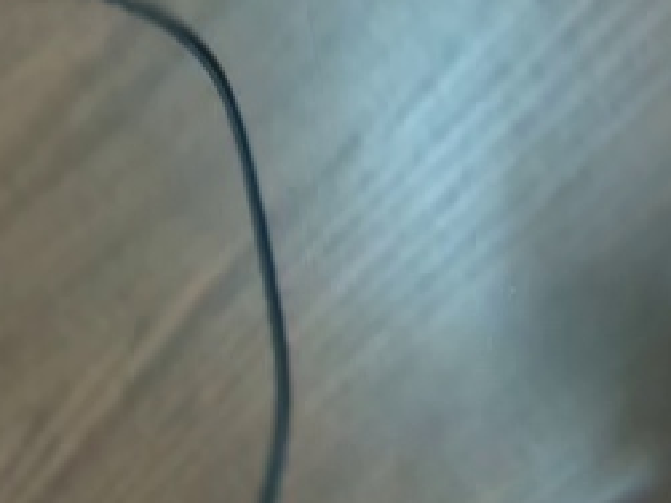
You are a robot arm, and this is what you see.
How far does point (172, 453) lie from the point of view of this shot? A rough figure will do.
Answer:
41 cm.
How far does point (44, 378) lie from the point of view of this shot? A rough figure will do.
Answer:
42 cm.
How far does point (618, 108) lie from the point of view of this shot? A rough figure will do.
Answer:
34 cm.
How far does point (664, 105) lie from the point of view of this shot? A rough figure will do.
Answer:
33 cm.
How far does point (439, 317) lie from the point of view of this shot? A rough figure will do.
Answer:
36 cm.
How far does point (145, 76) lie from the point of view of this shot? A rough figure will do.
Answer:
38 cm.
